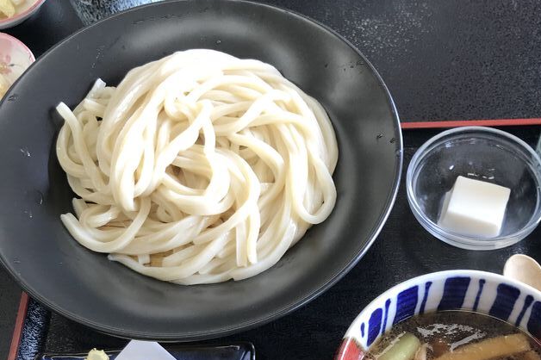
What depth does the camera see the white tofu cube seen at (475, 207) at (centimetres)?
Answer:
~59.9 centimetres
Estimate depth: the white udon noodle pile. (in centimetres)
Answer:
~59.4 centimetres
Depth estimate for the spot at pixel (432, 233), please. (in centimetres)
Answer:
~60.8 centimetres
